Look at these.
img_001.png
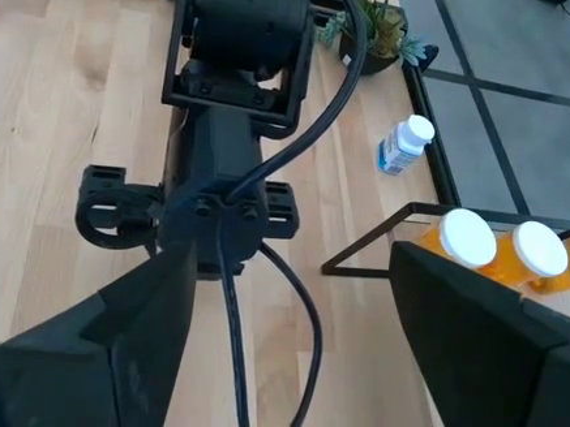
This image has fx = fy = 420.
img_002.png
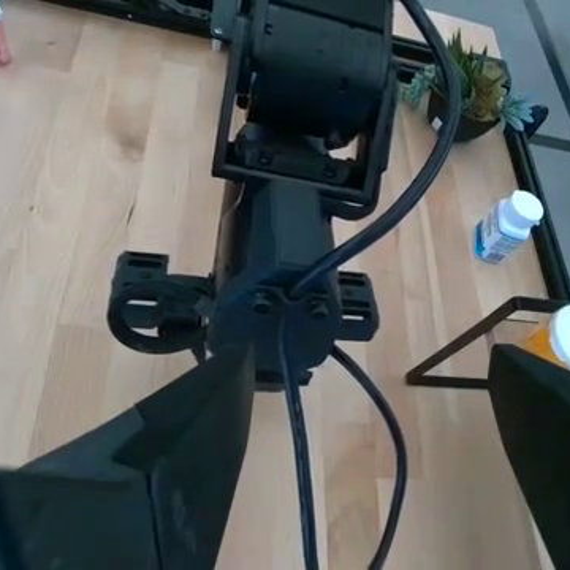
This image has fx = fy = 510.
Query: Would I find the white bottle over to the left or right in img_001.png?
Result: Right.
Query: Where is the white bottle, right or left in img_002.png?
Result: Right.
